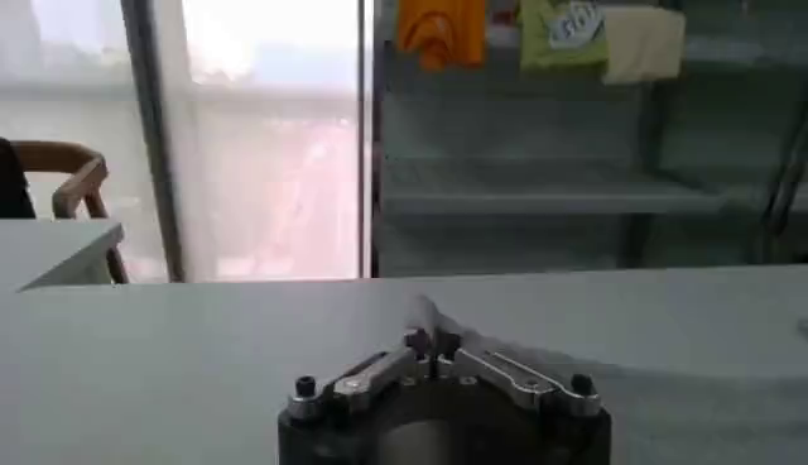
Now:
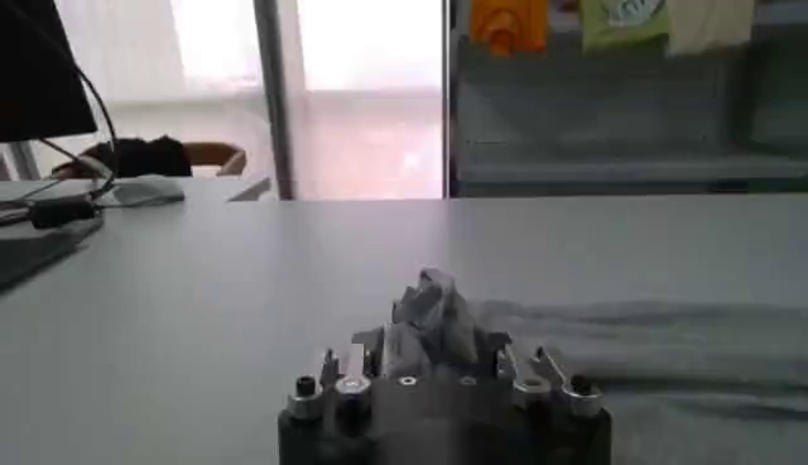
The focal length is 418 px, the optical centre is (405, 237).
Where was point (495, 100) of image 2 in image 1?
[417, 112]
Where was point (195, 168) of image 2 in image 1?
[30, 176]
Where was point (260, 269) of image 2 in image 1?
out of view
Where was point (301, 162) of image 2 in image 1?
[185, 168]
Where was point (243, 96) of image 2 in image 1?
[105, 82]
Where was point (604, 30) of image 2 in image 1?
[543, 51]
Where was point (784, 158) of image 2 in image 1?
[695, 193]
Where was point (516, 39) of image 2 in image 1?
[450, 51]
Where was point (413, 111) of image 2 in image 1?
[323, 116]
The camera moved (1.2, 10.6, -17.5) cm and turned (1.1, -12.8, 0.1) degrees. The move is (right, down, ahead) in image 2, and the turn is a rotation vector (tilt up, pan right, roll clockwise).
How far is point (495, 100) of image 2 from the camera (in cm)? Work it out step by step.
Same point in image 1: (417, 112)
Lens distortion: small
Without the rotation = (417, 112) rotated by (-1.1, 12.8, -0.1) degrees = (512, 117)
Shift in x = 512 − 495 = 17 px
Pixels from centre = 512 − 405 = 107 px
Depth = (focal length × move right − pixels from centre × move ahead) ÷ shift = (418 × 1.2 − 107 × (-17.5)) ÷ 17 = (501.6 − (-1872.5)) ÷ 17 = 2374.1 ÷ 17 = 139.7 cm
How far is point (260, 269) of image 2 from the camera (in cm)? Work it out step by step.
Same point in image 1: out of view, so can't triangulate
Depth ≈ 39.1 cm
